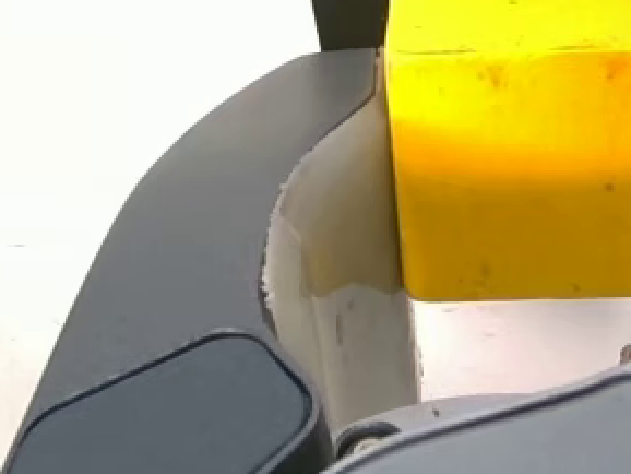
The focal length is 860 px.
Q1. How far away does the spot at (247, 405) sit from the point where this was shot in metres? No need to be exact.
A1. 0.07

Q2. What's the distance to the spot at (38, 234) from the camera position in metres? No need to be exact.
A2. 0.25

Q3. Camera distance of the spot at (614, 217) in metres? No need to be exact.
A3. 0.10

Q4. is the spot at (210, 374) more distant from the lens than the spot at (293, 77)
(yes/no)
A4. No

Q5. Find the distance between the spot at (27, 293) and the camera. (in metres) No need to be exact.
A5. 0.27

